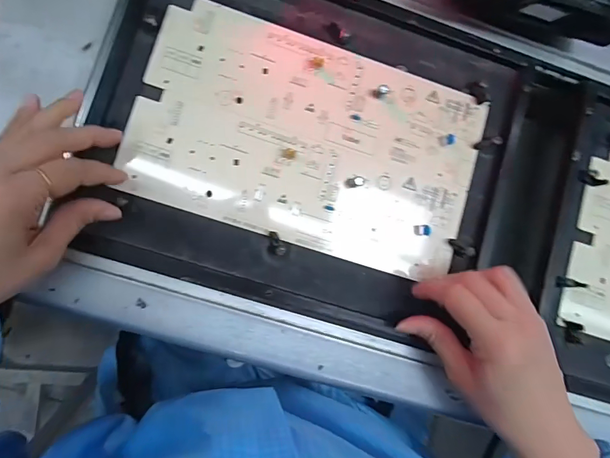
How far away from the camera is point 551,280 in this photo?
0.365m

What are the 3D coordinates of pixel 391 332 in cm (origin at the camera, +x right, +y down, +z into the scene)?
(6.9, 8.4, 33.5)

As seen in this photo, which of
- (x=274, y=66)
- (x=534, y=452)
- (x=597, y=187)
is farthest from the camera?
(x=597, y=187)

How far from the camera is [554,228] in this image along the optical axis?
0.366 meters

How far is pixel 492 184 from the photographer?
356 millimetres

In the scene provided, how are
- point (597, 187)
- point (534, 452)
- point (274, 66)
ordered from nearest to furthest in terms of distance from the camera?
point (534, 452), point (274, 66), point (597, 187)

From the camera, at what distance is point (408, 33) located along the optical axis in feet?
1.110

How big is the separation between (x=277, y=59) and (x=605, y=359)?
39.5 cm

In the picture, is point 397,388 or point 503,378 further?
point 397,388

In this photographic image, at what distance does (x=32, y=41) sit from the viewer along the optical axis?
1.186 ft

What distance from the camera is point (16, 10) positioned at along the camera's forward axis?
1.159 ft

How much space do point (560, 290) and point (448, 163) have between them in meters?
0.151

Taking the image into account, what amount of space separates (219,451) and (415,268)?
0.704 ft

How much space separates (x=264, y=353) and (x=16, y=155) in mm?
220

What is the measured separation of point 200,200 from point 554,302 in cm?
32.4

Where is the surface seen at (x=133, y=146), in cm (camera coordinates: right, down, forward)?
(-13.8, -6.6, 29.2)

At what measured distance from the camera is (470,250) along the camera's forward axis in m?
0.343

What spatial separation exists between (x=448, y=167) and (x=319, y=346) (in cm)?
19.1

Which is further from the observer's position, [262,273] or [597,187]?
[597,187]

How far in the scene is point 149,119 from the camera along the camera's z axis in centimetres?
29.5

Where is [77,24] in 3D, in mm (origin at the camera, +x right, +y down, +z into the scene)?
(-243, -218, 373)

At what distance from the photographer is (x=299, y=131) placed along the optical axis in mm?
323

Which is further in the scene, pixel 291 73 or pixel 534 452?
pixel 291 73
